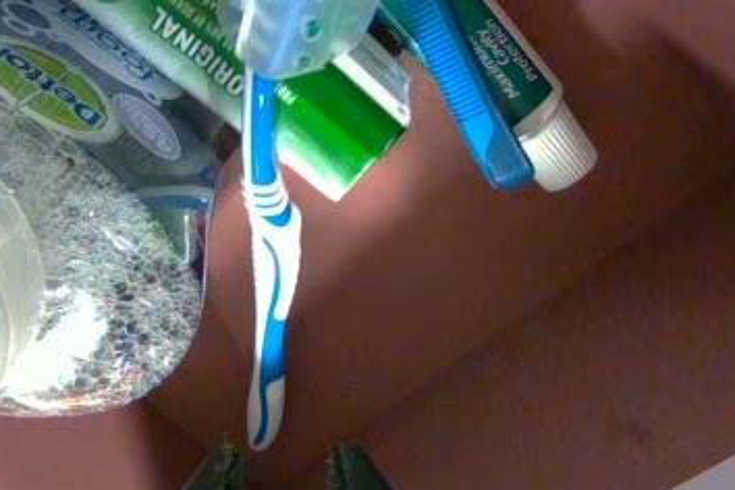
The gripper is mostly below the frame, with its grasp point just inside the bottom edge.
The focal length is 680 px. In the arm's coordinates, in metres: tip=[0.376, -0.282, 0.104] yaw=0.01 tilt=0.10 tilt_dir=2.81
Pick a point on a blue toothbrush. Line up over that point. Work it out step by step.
Blue toothbrush: at (275, 262)
Spot straight below the gripper: (325, 203)
Error right in the picture ≈ -0.009 m
Error up in the picture ≈ 0.004 m
Picture right, in the arm's axes = (cos(yaw), sin(yaw)) = (cos(0.01), sin(0.01)) = (1.000, 0.010)
Picture up, in the arm's axes = (-sin(yaw), cos(yaw)) = (-0.010, 1.000)
Move = error right × picture right + error up × picture up = -0.009 × (1.000, 0.010) + 0.004 × (-0.010, 1.000) = (-0.009, 0.004) m
Goal = tip + move = (0.376, -0.282) + (-0.009, 0.004) = (0.367, -0.278) m
Length of the move = √((-0.009)² + 0.004²) = 0.010 m
Lined up before moving (within 0.02 m)? 0.010 < 0.02, so yes
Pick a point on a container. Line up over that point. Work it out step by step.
Container: at (603, 262)
Spot straight below the gripper: (325, 203)
Error right in the picture ≈ 0.081 m
Error up in the picture ≈ -0.014 m
Picture right, in the arm's axes = (cos(yaw), sin(yaw)) = (cos(0.01), sin(0.01)) = (1.000, 0.010)
Picture up, in the arm's axes = (-sin(yaw), cos(yaw)) = (-0.010, 1.000)
Move = error right × picture right + error up × picture up = 0.081 × (1.000, 0.010) + (-0.014) × (-0.010, 1.000) = (0.081, -0.013) m
Goal = tip + move = (0.376, -0.282) + (0.081, -0.013) = (0.457, -0.295) m
Length of the move = √(0.081² + (-0.013)²) = 0.082 m
Lined up before moving (within 0.02 m)? 0.082 ≥ 0.02, so no
